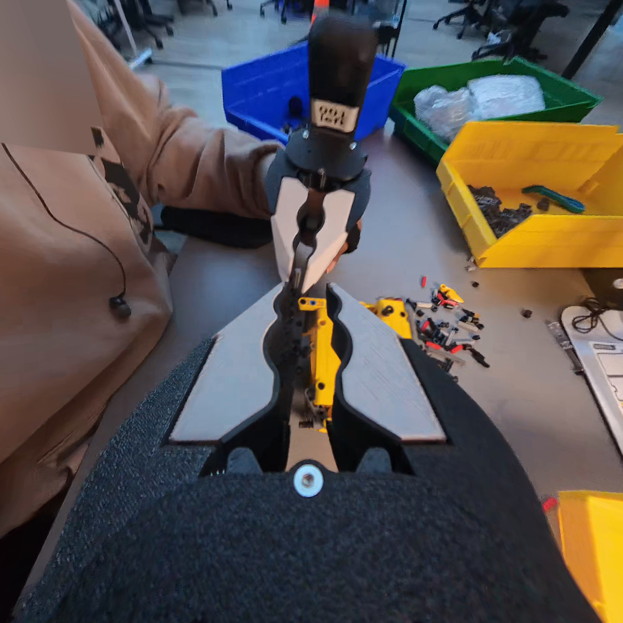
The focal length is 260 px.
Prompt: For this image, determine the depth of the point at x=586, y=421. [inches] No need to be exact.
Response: 11

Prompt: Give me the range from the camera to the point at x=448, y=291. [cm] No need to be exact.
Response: 34

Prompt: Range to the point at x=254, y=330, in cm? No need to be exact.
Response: 10

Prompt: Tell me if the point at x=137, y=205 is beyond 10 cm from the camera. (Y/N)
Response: Y.

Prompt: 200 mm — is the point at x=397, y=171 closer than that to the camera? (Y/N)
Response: N.

